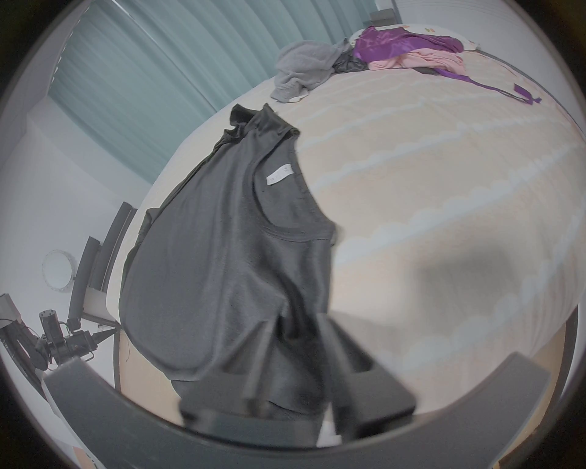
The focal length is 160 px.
[INFO] Euclidean the point at (x=384, y=104)–the point at (x=432, y=254) (meters): 0.216
[INFO] Euclidean the point at (x=282, y=282)–the point at (x=262, y=136) (meters): 0.247
[INFO] Euclidean the point at (x=364, y=230)–the point at (x=179, y=173) (meters): 0.602
[INFO] the point at (x=364, y=230) distance from viewpoint (meters): 0.108
[INFO] deeper of the point at (x=262, y=136) and the point at (x=282, y=282): point at (x=262, y=136)
